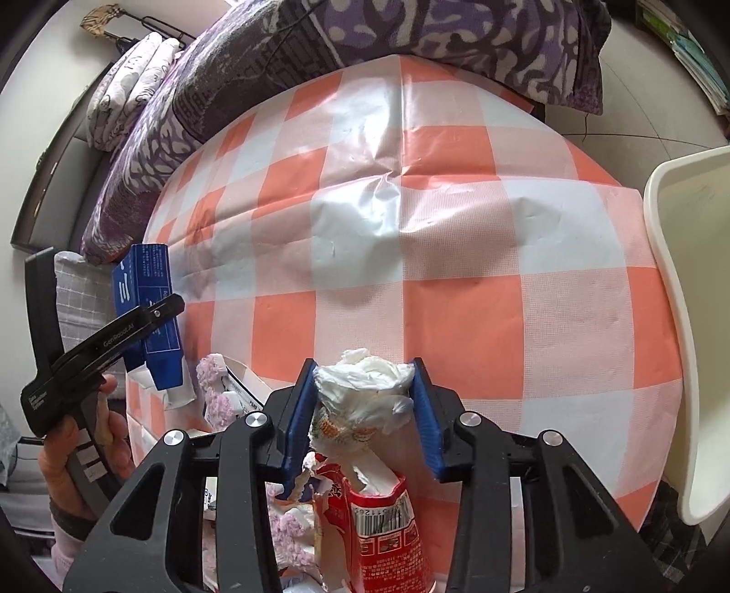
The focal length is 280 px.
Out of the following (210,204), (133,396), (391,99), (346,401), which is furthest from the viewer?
(133,396)

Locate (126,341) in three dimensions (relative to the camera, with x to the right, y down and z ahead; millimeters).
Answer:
(-161, 30, 137)

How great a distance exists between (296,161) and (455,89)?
134mm

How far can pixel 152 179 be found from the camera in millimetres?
413

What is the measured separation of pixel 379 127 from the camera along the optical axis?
16.7 centimetres

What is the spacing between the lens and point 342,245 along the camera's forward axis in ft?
0.496

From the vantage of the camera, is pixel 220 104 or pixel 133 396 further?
pixel 133 396

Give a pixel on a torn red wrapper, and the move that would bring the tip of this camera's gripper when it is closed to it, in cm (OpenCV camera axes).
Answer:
(388,524), offset (0.7, 4.9, -4.8)

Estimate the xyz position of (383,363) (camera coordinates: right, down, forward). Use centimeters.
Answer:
(0.7, 2.6, 11.2)

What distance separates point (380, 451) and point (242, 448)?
0.086 meters

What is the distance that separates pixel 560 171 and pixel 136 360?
1.115ft

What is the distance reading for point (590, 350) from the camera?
9.2cm

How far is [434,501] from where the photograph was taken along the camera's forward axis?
0.363 ft

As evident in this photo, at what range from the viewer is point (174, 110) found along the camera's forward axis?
28.1 cm

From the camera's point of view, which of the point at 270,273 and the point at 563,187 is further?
the point at 270,273

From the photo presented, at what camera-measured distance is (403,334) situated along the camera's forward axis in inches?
5.23

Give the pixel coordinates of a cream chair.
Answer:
(698, 320)

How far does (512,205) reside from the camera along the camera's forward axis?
11.8 cm

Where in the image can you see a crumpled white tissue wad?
(365,382)

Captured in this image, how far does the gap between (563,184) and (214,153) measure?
35.3 cm
